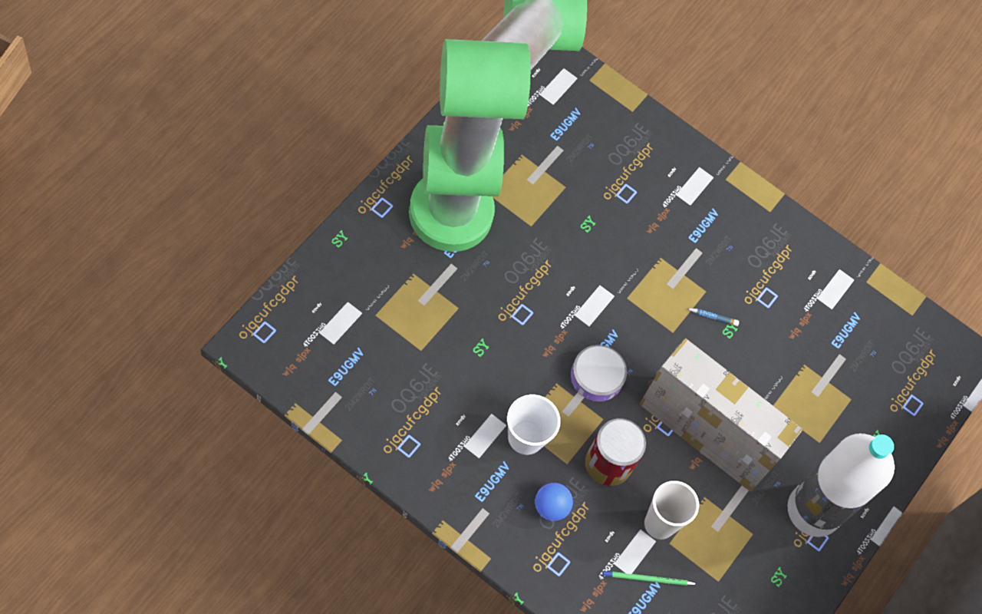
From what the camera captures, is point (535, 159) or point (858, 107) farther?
point (858, 107)

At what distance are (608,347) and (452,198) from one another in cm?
34.1

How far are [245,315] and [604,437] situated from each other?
0.597 m

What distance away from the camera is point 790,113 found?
3.576 meters

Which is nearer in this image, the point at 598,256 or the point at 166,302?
the point at 598,256

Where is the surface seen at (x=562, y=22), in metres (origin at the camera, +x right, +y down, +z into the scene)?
(0.108, -0.429, 2.478)

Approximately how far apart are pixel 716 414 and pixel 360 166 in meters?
1.210

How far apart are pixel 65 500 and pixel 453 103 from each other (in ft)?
4.135

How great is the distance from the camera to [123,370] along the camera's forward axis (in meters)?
3.152

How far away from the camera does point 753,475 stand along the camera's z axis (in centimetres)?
251.1

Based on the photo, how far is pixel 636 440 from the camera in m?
2.454

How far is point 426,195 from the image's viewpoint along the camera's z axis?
2.659 meters

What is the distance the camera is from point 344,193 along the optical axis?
11.030 ft

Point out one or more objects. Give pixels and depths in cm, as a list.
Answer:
- box (719, 415): 244.1 cm
- cup (532, 424): 255.7 cm

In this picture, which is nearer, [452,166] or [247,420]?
[452,166]

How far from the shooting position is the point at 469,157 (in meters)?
2.418

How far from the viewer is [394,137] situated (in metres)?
3.429

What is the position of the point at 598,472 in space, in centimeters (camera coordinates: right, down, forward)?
(16.3, 25.2, 249.9)
